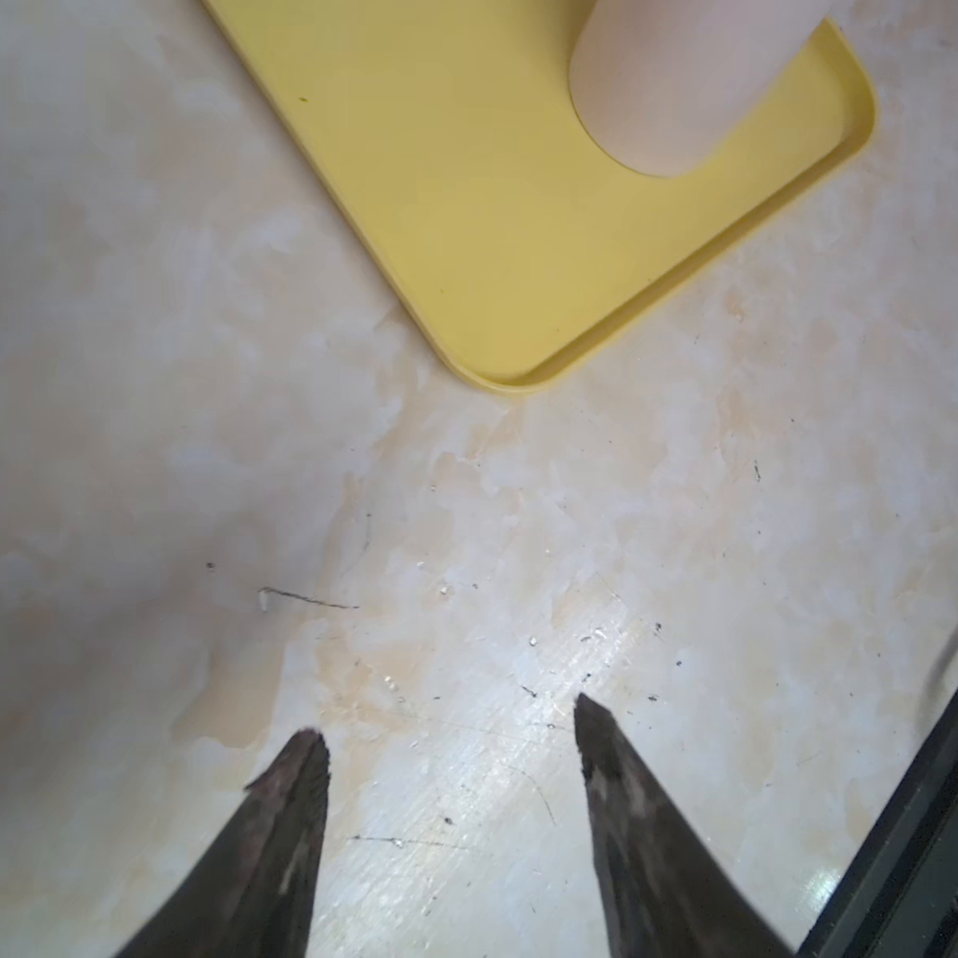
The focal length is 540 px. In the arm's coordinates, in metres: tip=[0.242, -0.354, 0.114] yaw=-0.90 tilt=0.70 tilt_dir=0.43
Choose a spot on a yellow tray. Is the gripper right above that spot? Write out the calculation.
Yellow tray: at (524, 241)
Spot straight below the gripper: (389, 668)
Gap right in the image ≈ 0.053 m
Gap up in the image ≈ 0.162 m
Image right, in the arm's axes = (cos(yaw), sin(yaw)) = (cos(-0.90), sin(-0.90)) = (0.622, -0.783)
Image up, in the arm's axes = (-sin(yaw), cos(yaw)) = (0.783, 0.622)
Move = gap right · image right + gap up · image up = 0.053 · (0.622, -0.783) + 0.162 · (0.783, 0.622) = (0.160, 0.059) m
Goal = tip + move = (0.242, -0.354) + (0.160, 0.059) = (0.402, -0.295) m
Distance to move = √(0.160² + 0.059²) = 0.171 m
Lined up (within 0.02 m)? 0.171 ≥ 0.02, so no
